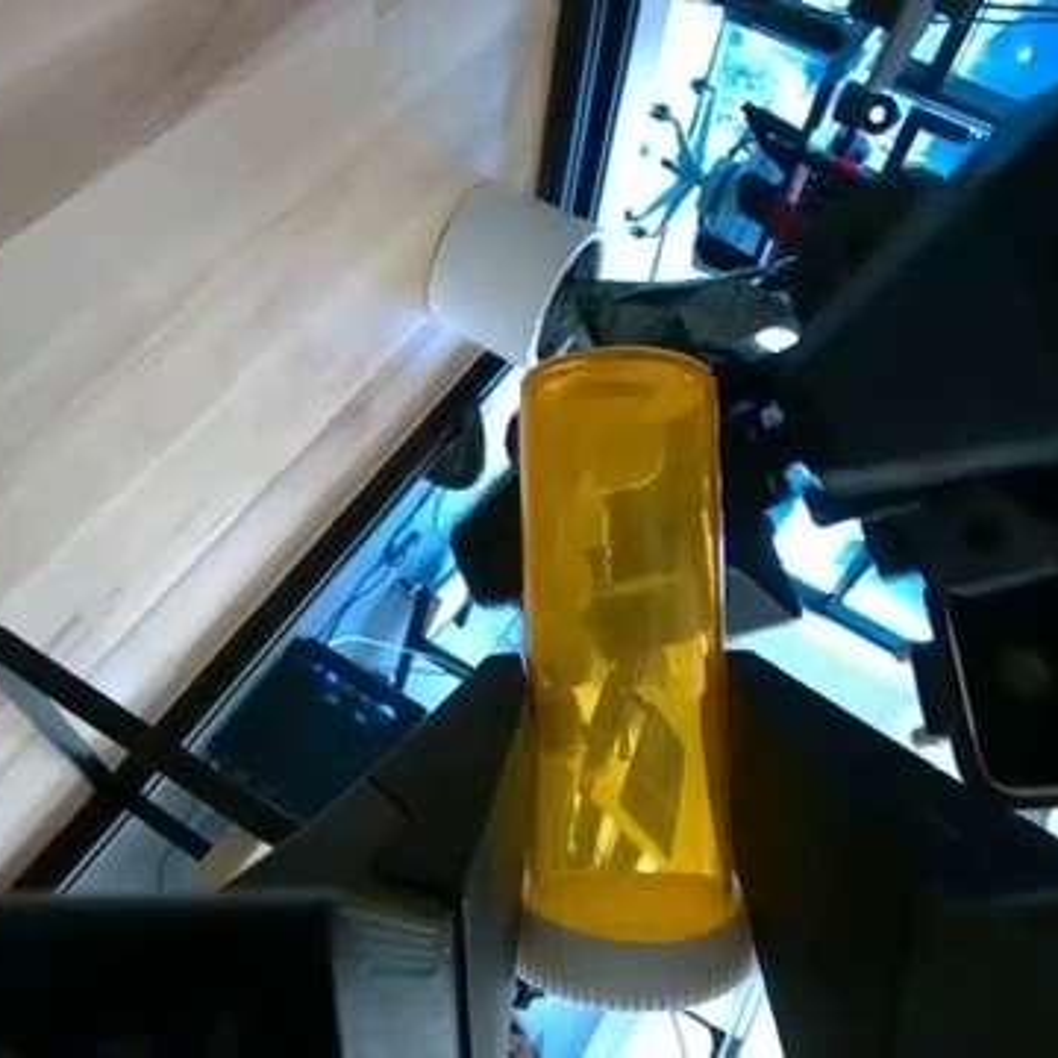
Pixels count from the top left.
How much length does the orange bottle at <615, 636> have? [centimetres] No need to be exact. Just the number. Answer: 6
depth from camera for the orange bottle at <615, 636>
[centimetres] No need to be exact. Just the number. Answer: 10
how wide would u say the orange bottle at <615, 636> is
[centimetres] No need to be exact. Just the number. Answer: 2
